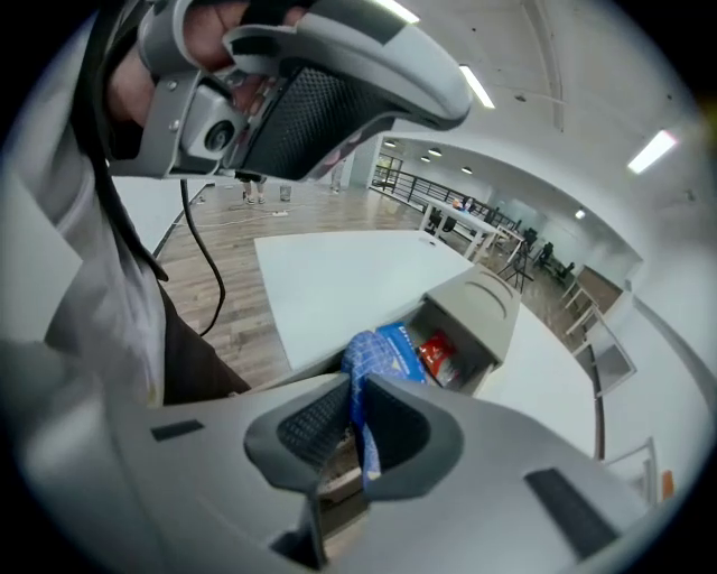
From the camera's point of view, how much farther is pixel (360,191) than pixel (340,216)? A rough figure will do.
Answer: 2.4m, approximately.
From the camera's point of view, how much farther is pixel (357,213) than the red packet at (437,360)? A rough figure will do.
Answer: 3.0m, approximately.
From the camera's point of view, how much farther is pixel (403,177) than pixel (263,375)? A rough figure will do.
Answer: 4.0m, approximately.
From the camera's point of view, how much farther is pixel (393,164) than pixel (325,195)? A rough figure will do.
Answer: 1.1m, approximately.
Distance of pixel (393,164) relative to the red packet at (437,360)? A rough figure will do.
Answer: Close to 6.5m.
